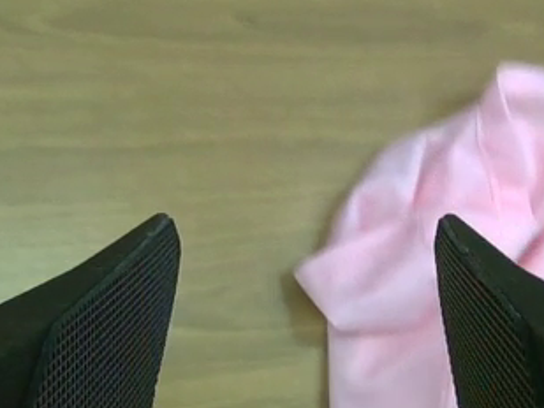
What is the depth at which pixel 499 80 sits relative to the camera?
1.106ft

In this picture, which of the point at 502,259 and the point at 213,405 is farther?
the point at 213,405

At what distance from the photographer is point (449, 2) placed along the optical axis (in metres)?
0.387

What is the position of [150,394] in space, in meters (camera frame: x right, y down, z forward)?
(-0.022, 0.035, 0.134)

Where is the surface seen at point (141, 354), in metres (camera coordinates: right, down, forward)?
(-0.022, 0.026, 0.125)

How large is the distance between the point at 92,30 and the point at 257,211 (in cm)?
12.3

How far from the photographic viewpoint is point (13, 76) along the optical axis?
334mm

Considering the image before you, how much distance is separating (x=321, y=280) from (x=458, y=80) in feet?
0.492

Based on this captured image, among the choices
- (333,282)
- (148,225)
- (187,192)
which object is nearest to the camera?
(148,225)

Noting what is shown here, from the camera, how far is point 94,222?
326 millimetres

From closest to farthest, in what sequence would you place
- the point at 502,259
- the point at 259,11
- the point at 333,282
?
the point at 502,259 < the point at 333,282 < the point at 259,11

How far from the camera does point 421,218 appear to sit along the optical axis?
31.3 centimetres

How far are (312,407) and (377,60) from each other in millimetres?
182

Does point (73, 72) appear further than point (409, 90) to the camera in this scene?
No

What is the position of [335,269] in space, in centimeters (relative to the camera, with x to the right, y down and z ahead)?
(2.8, 2.8, 30.1)

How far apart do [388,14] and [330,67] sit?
5.0cm

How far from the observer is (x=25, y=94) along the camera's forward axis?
1.094 feet

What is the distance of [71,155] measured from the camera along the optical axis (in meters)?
0.331

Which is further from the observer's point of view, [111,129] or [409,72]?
[409,72]

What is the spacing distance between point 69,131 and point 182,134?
2.06 inches

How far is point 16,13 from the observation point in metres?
0.341

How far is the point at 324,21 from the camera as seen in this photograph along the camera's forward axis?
0.370m

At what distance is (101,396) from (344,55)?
11.42 inches
